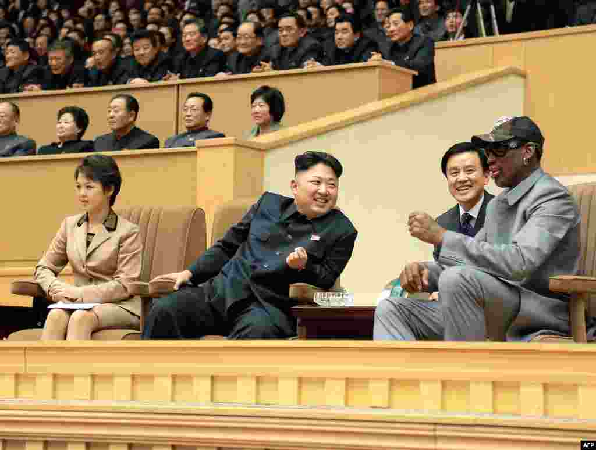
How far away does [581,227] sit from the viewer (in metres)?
7.20

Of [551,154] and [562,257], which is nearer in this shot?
[562,257]

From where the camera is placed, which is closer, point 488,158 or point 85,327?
point 488,158

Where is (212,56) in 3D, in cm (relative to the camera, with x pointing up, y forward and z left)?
(115, 1698, 58)

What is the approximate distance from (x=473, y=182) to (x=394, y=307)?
4.67ft

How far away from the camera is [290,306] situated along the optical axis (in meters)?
7.81

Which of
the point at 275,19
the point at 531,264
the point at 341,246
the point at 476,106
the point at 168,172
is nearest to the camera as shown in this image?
the point at 531,264

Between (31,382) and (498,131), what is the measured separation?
4.74 ft

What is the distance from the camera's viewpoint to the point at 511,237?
6.49 meters

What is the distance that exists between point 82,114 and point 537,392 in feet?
31.0

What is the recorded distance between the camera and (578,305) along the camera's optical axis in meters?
6.33

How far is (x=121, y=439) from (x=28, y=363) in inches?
16.6

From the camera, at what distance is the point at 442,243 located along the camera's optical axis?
620 centimetres

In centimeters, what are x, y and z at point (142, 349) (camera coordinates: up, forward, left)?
(-28, 557, 35)

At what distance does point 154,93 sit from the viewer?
613 inches

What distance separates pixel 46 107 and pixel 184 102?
138 cm

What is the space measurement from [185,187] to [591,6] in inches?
177

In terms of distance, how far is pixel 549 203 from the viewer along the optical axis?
6320 millimetres

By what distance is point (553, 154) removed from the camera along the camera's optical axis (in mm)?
14414

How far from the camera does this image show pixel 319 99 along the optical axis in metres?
14.6

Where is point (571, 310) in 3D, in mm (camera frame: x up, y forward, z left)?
(-218, 6379, -698)

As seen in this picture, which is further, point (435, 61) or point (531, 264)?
point (435, 61)

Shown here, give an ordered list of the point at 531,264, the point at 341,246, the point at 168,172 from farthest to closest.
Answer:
the point at 168,172
the point at 341,246
the point at 531,264
